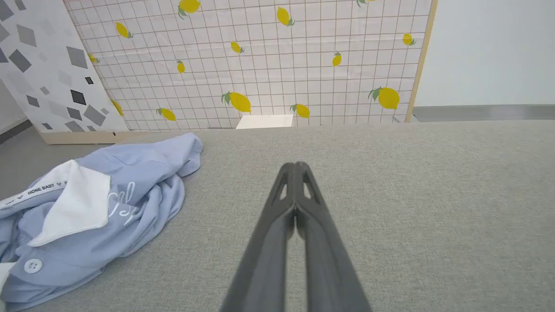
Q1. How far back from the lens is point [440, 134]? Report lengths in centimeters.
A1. 36.4 cm

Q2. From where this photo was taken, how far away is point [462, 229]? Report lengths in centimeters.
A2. 22.5 cm

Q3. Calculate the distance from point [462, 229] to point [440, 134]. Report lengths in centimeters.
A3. 19.3 cm

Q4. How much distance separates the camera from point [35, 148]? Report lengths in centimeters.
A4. 116.4 cm

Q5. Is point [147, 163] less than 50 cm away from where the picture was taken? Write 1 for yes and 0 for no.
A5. 1

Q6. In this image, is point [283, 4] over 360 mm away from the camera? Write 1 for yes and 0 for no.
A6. 1

